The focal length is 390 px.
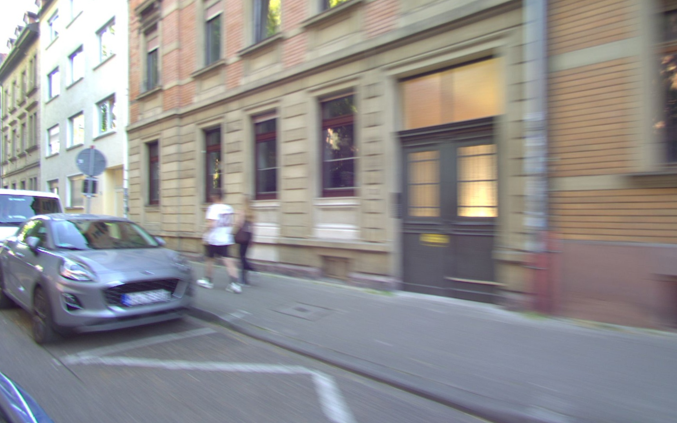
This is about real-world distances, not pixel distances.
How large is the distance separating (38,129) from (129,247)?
21.9 metres

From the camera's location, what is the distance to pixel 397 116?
6763mm

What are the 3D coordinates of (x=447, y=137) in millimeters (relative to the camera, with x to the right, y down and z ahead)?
(1733, -1141, 6218)

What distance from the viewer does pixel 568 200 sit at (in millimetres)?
5011

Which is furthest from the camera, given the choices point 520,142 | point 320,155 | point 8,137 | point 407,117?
point 8,137

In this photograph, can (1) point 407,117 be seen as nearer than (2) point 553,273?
No

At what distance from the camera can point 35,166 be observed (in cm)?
2178

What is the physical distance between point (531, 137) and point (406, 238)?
97.5 inches

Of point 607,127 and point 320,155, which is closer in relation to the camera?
point 607,127

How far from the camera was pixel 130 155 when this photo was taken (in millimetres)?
13250

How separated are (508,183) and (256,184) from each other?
5.89 metres

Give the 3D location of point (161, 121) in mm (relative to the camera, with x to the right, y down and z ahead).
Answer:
(-5377, -2640, 11766)

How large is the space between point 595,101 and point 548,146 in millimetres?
716

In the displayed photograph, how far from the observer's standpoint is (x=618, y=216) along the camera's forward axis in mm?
4656

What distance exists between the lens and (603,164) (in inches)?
187

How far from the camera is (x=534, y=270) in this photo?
5171 mm

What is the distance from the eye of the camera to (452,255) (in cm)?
614

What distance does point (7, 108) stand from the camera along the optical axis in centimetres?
2874

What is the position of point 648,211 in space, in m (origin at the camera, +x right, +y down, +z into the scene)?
(3.50, 0.00, 4.48)

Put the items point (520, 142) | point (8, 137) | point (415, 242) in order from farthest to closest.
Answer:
point (8, 137), point (415, 242), point (520, 142)

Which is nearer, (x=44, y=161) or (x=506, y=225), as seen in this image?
(x=506, y=225)

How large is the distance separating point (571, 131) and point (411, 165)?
2398 millimetres

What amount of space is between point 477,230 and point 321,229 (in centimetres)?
304
